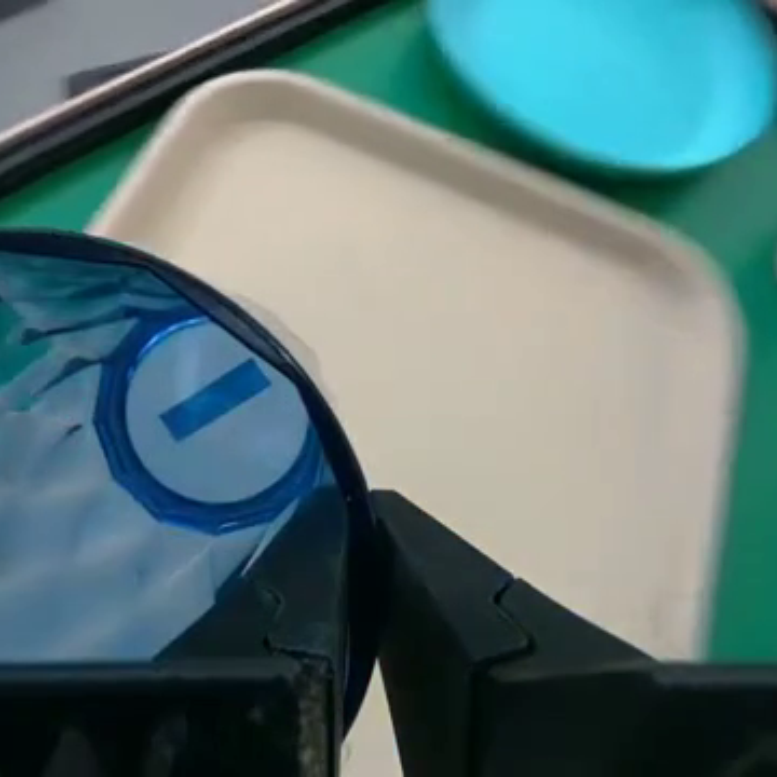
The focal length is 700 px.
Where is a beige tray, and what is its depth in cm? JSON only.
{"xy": [516, 322], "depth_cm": 41.3}
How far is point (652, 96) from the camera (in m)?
0.519
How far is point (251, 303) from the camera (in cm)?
38.8
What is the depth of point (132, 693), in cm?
3.5
